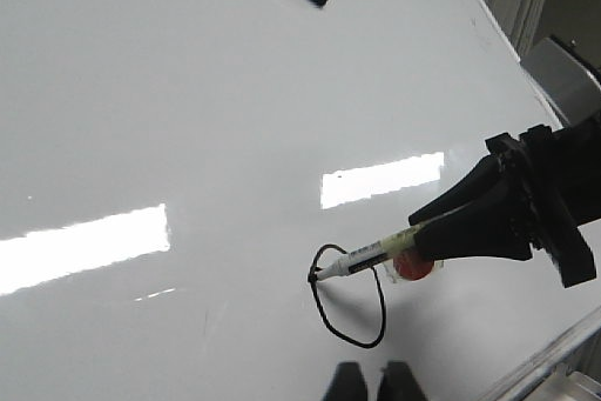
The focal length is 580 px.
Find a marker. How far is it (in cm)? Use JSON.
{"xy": [389, 247], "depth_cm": 37.2}
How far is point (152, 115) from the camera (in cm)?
37.5
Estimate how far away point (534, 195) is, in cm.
34.4
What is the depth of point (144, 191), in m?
0.342
